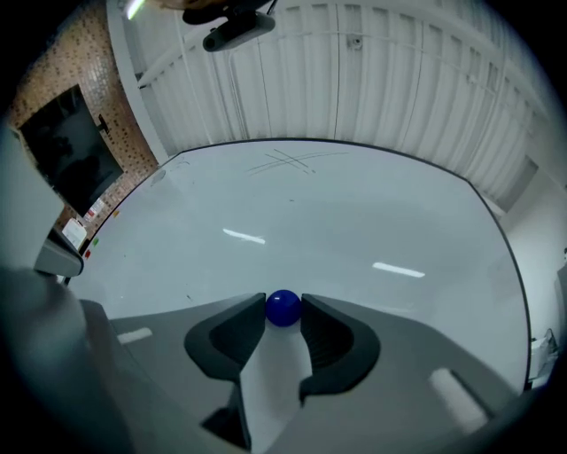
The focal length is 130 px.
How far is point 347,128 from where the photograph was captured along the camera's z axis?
3.805 feet

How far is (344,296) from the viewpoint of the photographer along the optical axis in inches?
3.99

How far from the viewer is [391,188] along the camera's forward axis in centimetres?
18.7

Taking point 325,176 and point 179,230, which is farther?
point 325,176

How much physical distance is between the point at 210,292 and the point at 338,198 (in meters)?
0.19

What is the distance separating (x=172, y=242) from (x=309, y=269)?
18.9 cm

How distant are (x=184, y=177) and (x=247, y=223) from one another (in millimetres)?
283

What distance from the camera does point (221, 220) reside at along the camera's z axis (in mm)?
175

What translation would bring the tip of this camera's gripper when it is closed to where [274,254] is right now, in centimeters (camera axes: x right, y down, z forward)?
(-0.4, -2.4, 2.8)

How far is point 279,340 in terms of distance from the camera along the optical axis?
0.08m

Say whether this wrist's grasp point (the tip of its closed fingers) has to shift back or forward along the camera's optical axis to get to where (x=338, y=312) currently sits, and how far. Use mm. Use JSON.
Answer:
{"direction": "back", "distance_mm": 44}

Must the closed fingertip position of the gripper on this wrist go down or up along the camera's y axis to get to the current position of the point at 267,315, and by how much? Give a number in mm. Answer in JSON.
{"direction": "down", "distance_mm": 18}

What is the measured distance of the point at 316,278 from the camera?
0.12 meters

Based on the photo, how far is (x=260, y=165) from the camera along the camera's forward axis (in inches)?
10.70

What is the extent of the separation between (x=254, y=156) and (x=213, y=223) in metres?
0.22

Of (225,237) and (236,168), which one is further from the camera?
(236,168)

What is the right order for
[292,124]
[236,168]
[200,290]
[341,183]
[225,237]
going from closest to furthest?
1. [200,290]
2. [225,237]
3. [341,183]
4. [236,168]
5. [292,124]

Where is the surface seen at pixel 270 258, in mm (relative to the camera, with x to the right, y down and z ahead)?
(-14, 33, 132)

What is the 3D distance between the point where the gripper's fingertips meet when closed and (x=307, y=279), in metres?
0.03

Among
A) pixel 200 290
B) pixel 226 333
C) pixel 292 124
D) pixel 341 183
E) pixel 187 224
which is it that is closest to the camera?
pixel 226 333

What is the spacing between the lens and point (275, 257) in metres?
0.13

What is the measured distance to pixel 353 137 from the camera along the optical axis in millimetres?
1218

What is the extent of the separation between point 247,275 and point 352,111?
166.2 centimetres

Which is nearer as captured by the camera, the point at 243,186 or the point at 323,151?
the point at 243,186

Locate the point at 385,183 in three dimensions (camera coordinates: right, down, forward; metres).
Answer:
(0.177, -0.074, 0.196)

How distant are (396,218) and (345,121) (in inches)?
60.36

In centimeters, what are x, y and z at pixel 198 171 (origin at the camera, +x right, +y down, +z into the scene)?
(-22.6, -14.4, 30.5)
